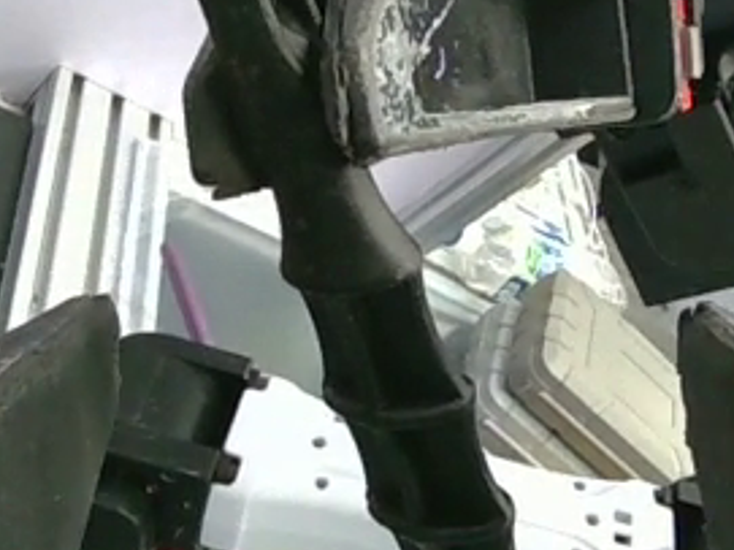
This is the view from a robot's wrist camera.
[INFO] distance camera to point (678, 434) (centimetres): 80.2
[INFO] point (491, 25) ↔ point (562, 307) distance (centimetres): 64.7
[INFO] point (537, 218) distance to camera (centimetres): 94.0
[INFO] point (491, 25) z-depth (centimetres): 14.8
[INFO] point (158, 345) vs point (125, 239) closest: point (158, 345)
